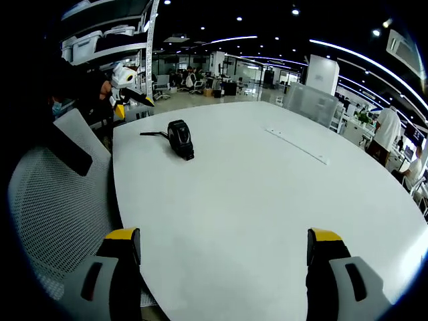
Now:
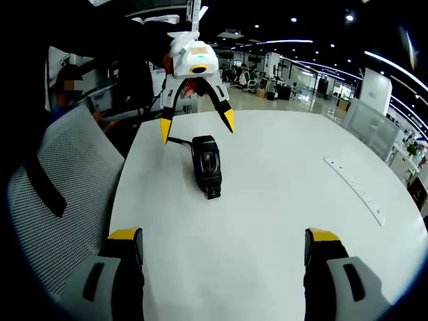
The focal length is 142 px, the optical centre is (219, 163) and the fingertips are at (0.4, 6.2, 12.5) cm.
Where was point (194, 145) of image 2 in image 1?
[170, 126]
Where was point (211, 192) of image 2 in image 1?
[187, 155]
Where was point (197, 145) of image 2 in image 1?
[172, 126]
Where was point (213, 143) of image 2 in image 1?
[183, 123]
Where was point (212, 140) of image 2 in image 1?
[182, 121]
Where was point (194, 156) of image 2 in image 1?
[173, 133]
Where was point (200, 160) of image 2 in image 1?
[178, 132]
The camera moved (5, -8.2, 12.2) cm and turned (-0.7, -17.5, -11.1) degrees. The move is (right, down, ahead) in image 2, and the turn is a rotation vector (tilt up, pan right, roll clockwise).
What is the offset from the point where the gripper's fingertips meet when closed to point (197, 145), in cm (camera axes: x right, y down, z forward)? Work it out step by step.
Match in image 1: (172, 126)
Lens distortion: too large to triangulate
Estimated depth ≈ 23.8 cm
Right of the camera = (x - centre x) · depth / focal length = (197 - 219) · 23.8 / 142 = -3.7 cm
Down from the camera = (y - centre y) · depth / focal length = (145 - 163) · 23.8 / 142 = -3.0 cm
Offset = (right, down, depth) - fingertips = (-3.7, -3.0, 23.8) - (0.4, 6.2, 12.5) = (-4.1, -9.2, 11.3) cm
Is that point where the fingertips would close? no
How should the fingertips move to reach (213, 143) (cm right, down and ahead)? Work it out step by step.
Match in image 1: (183, 123)
Lens distortion: too large to triangulate
Estimated depth ≈ 24.3 cm
Right of the camera = (x - centre x) · depth / focal length = (213 - 219) · 24.3 / 142 = -1.0 cm
Down from the camera = (y - centre y) · depth / focal length = (143 - 163) · 24.3 / 142 = -3.4 cm
Offset = (right, down, depth) - fingertips = (-1.0, -3.4, 24.3) - (0.4, 6.2, 12.5) = (-1.4, -9.6, 11.8) cm
Is that point where the fingertips would close? no
